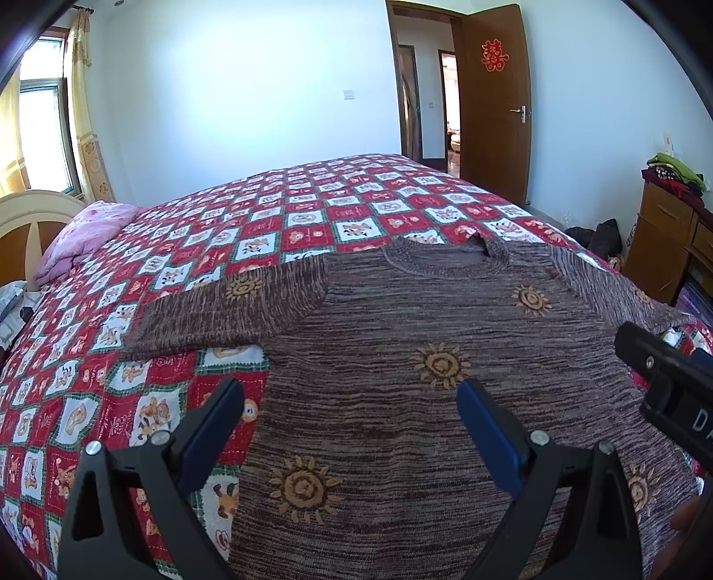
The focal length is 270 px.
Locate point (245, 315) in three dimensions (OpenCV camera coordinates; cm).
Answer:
(-12.7, 1.4, 31.9)

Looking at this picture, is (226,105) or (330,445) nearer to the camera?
(330,445)

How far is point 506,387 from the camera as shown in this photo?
204mm

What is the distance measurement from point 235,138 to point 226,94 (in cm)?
41.3

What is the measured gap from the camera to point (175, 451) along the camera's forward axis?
0.189 ft

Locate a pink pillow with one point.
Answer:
[85,236]

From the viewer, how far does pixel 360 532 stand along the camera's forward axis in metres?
0.14

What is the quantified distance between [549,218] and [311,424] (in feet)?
7.85

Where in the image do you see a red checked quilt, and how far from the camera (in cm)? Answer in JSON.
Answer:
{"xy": [312, 214], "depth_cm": 57.8}

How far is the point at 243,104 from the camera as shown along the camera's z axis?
1.63 m

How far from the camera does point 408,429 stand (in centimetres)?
19.1

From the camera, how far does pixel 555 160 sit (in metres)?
1.44

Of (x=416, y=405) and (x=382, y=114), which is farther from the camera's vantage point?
(x=382, y=114)

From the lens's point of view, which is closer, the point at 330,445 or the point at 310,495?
the point at 310,495

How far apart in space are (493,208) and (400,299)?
16.35 inches

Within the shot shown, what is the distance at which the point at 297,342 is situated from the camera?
0.28 m

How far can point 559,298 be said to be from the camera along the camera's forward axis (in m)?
0.27

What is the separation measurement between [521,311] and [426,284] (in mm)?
124

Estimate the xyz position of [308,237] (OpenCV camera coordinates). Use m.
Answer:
(-0.074, -0.124, 0.491)
